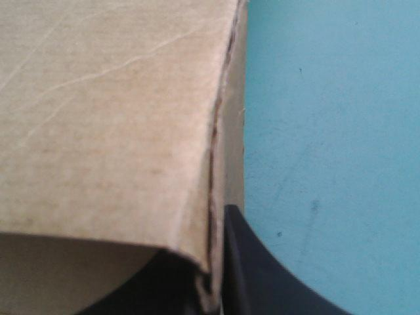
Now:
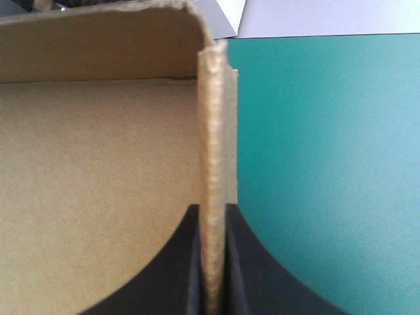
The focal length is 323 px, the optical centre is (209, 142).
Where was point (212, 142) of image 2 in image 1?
moved
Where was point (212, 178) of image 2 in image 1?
moved
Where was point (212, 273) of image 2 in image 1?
moved
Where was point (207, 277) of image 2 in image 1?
moved
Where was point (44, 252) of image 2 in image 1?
out of view
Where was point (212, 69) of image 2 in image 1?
moved
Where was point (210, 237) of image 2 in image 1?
moved
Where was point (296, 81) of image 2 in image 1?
out of view
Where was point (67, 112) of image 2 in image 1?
out of view
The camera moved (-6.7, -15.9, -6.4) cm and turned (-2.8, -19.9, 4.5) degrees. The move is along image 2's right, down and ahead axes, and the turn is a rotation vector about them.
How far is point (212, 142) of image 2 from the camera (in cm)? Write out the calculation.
In image 1: it moved, so can't triangulate
Depth by eye ≈ 8.8 cm
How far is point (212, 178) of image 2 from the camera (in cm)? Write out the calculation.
In image 1: it moved, so can't triangulate
Depth by eye ≈ 8.8 cm
